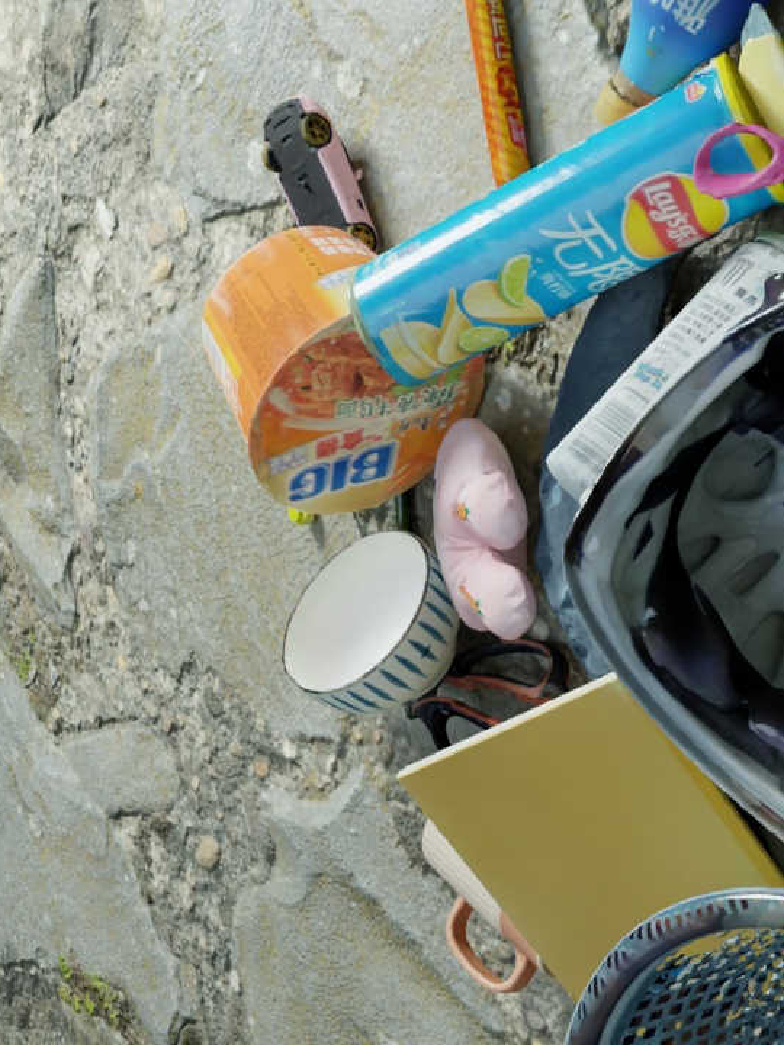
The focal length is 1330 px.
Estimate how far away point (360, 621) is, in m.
0.787
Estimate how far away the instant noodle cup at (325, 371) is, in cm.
78.8
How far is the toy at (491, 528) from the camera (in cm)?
73.4
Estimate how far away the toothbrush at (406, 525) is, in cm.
86.5
